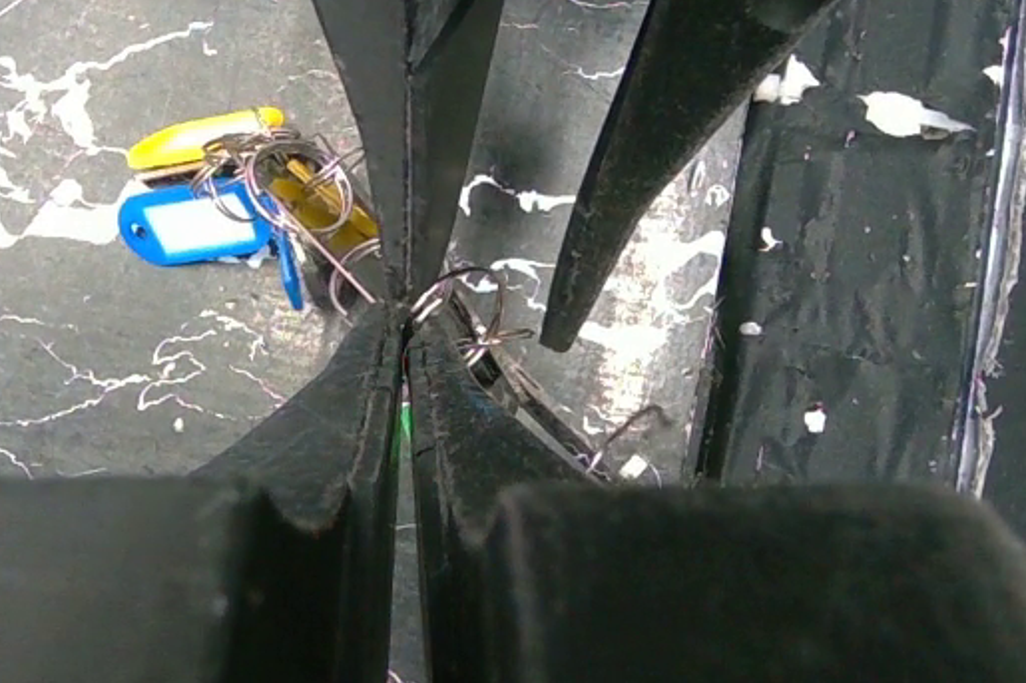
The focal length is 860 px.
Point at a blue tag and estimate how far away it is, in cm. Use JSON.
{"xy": [176, 227], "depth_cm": 23.3}
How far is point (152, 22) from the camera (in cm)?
25.3
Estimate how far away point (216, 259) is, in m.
0.244
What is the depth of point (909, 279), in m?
0.239
